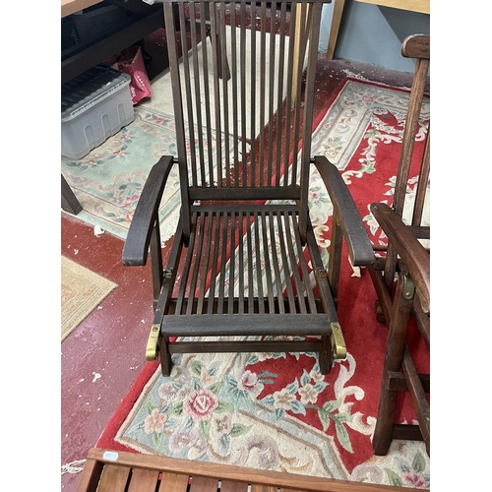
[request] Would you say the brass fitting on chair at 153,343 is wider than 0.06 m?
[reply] nope
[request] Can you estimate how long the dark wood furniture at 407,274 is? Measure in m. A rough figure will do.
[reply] I make the dark wood furniture at 407,274 about 1.0 m.
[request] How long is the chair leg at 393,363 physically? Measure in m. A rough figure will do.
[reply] Roughly 0.4 m at its longest.
